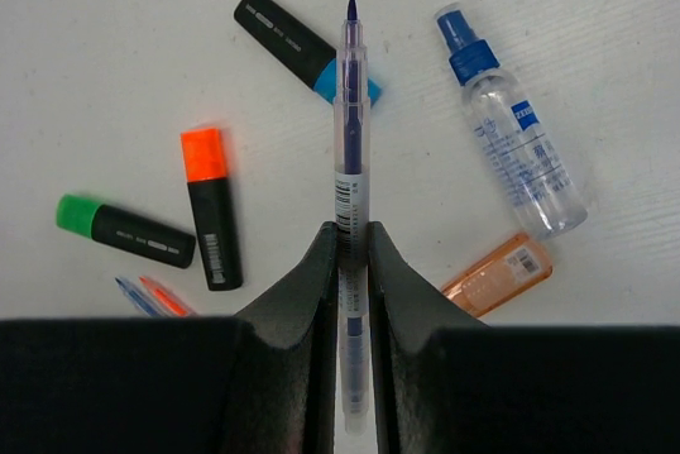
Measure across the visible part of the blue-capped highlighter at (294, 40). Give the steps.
True size ≈ 2.5 cm
Opposite edges: (279, 60), (305, 27)
Size in the image = sqrt((305 - 279)^2 + (60 - 27)^2) = 42 px
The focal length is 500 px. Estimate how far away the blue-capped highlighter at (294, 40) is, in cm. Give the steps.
Depth = focal length * true size / size in the image = 500 * 2.5 / 42 = 29.8 cm
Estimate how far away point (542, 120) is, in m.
0.270
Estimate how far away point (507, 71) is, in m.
0.257
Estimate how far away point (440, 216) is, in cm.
28.8
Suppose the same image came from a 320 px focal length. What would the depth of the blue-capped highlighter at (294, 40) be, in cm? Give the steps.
Depth = focal length * true size / size in the image = 320 * 2.5 / 42 = 19.0 cm
